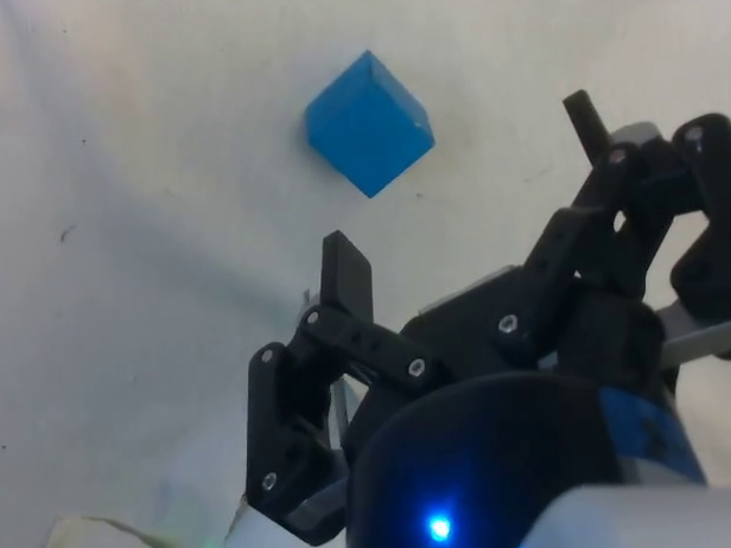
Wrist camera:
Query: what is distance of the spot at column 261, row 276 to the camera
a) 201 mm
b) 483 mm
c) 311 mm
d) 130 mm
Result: b
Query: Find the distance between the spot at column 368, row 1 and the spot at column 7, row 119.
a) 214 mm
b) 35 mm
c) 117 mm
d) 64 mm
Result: a
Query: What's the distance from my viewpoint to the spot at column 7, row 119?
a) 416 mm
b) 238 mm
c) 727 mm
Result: a
